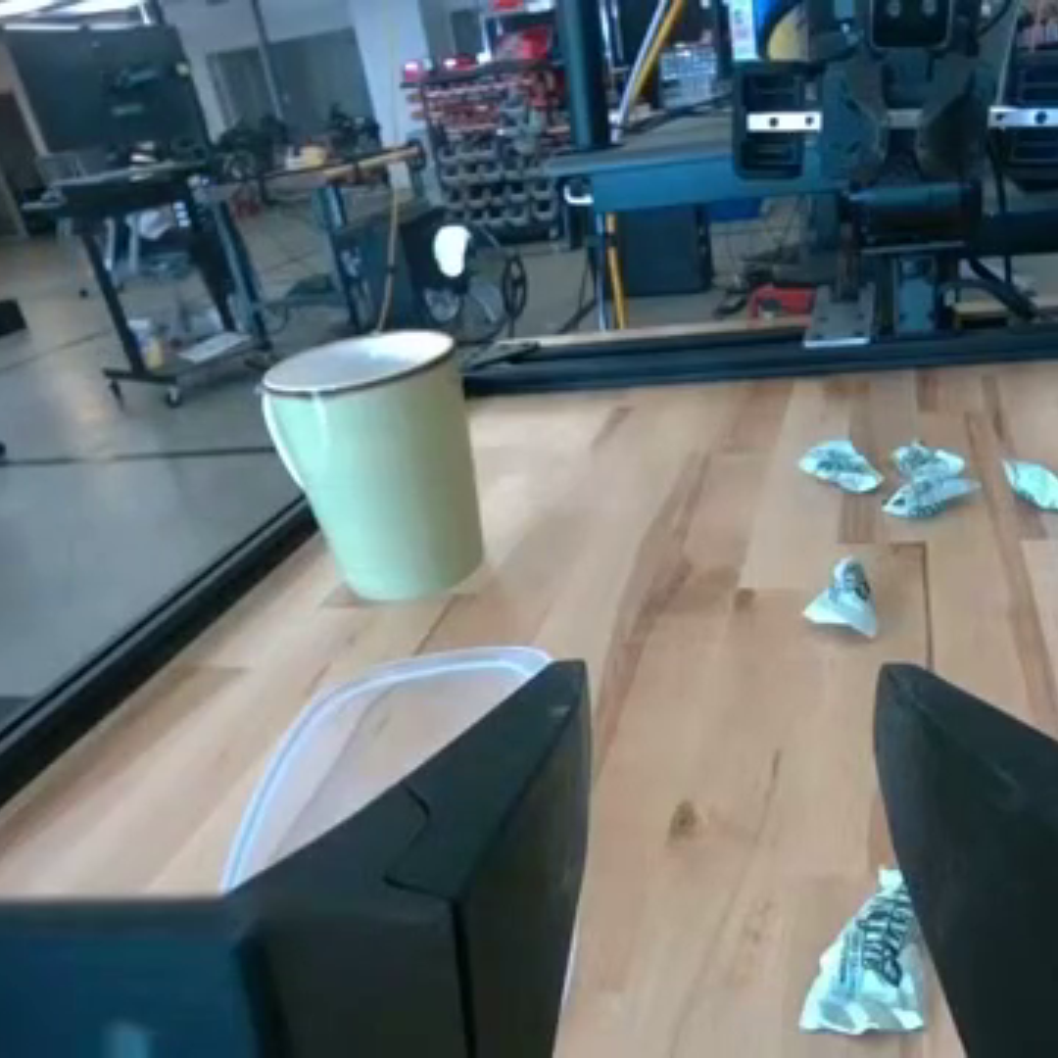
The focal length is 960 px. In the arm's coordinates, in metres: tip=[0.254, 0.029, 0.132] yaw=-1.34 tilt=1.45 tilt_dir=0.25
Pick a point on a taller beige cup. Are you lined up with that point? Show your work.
Taller beige cup: at (362, 398)
Spot straight below the gripper: below the image
Error right in the image: about -0.129 m
Error up in the image: about 0.269 m
Image right, in the arm's axes = (cos(yaw), sin(yaw)) = (cos(-1.34), sin(-1.34)) = (0.229, -0.973)
Image up, in the arm's axes = (-sin(yaw), cos(yaw)) = (0.973, 0.229)
Move = error right * image right + error up * image up = -0.129 * (0.229, -0.973) + 0.269 * (0.973, 0.229) = (0.232, 0.187) m
New position = tip + move = (0.254, 0.029) + (0.232, 0.187) = (0.486, 0.216) m
Length of the move = sqrt(0.232^2 + 0.187^2) = 0.298 m
Lined up (within 0.02 m)? 0.298 >= 0.02, so no
